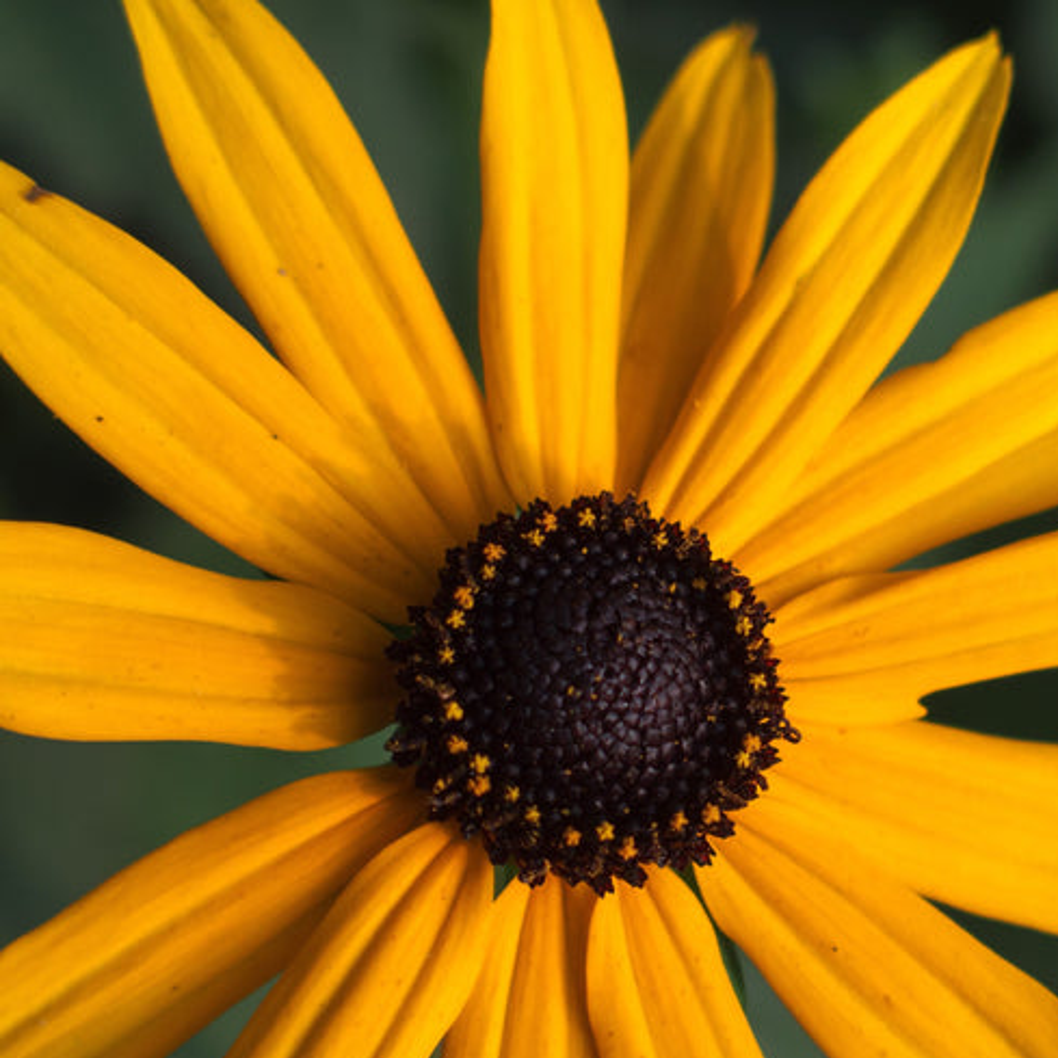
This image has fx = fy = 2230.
Input: What depth would a depth sensor at the camera report for the flower disc florets (millimeters)? A rough figure will do. Reply in plain English.
Output: I'd say 94 mm.
Input: Find the depth of the yellow petal located at (963, 1048). I need it in millimeters. A rough figure will do. Reply in plain English.
Output: The yellow petal located at (963, 1048) sits about 95 mm away.
Input: How far away from the viewer does the spot at (388, 407) sit (millimeters)? A rough figure will do. Reply in plain English.
Output: 99 mm.
Input: Straight-line distance, the flower disc florets located at (587, 693) to the yellow petal located at (963, 1048) (millimeters)? A rough figure will do. Reply in plain English.
Output: It's about 22 mm.
Input: Give an estimate of the distance between the spot at (650, 898) and the spot at (604, 124). I need it in millimeters. A rough figure will do. Reply in plain English.
Output: Roughly 34 mm in a straight line.
